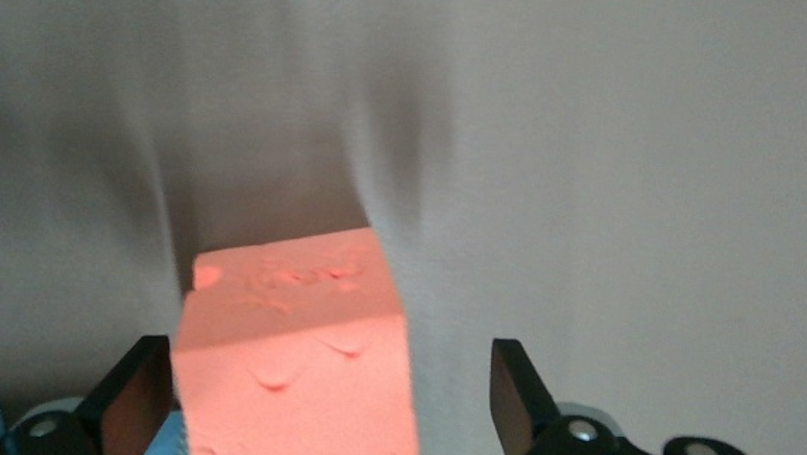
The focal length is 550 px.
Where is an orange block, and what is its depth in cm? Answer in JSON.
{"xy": [291, 351], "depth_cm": 13.4}
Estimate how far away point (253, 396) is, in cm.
13.4
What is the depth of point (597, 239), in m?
0.21
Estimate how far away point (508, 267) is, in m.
0.21
